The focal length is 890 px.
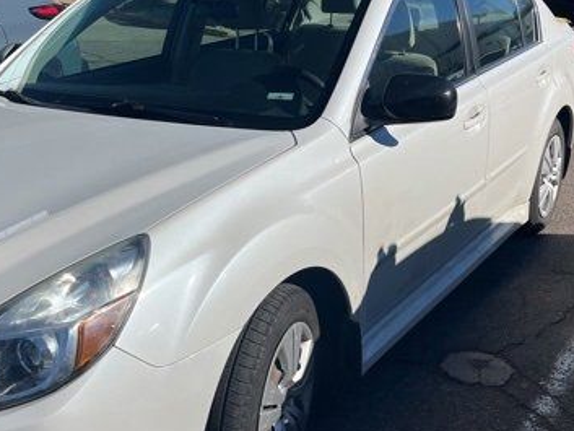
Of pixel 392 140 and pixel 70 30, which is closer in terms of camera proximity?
pixel 392 140

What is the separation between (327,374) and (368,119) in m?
0.97

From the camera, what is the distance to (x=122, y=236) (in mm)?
2395

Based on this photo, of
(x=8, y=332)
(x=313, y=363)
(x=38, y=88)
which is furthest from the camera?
(x=38, y=88)

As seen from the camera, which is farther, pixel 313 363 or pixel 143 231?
pixel 313 363

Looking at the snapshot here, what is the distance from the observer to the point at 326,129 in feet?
10.2

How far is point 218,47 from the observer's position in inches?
147

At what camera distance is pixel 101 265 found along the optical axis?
231 centimetres

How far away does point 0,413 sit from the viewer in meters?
2.09

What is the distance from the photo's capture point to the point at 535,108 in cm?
494

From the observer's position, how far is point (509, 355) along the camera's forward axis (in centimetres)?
409

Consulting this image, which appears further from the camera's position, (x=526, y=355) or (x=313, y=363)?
(x=526, y=355)

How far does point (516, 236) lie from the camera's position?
565cm

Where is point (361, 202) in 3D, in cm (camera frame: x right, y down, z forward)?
(27, -5, 318)

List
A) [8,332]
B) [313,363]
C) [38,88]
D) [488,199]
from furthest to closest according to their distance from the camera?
1. [488,199]
2. [38,88]
3. [313,363]
4. [8,332]

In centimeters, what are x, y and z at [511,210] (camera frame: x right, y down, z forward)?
(124, -3, 494)

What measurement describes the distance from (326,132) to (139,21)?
1.46m

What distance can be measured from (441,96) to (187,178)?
3.44ft

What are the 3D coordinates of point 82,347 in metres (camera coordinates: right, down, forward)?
(-0.50, 0.32, 2.18)

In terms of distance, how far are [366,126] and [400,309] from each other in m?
0.86

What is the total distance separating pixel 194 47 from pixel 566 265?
2.63 m

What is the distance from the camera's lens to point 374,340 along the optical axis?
3.45m

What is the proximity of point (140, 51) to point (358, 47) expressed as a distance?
1.17 metres
